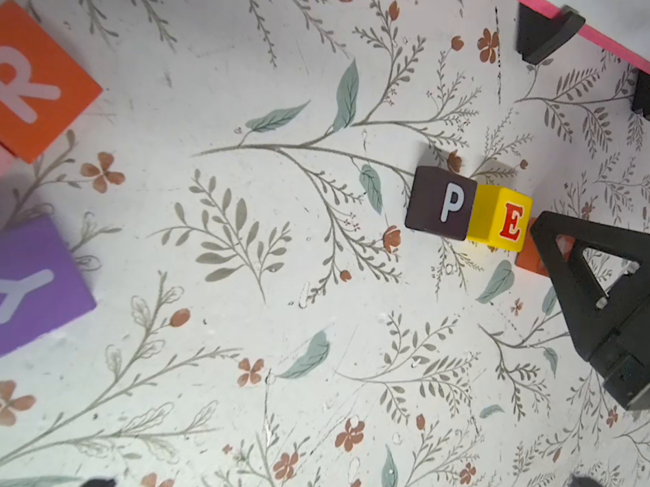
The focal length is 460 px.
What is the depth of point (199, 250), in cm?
17.6
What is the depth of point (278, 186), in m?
0.19
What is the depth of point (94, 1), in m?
0.15
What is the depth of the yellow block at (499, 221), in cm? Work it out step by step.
Real size ≈ 2.9 cm
Edge pixels: (494, 247), (507, 189)
Size in pixels = sqrt((507 - 494)^2 + (247 - 189)^2) = 59 px
Depth = focal length * real size / size in pixels = 460 * 2.9 / 59 = 22.6 cm
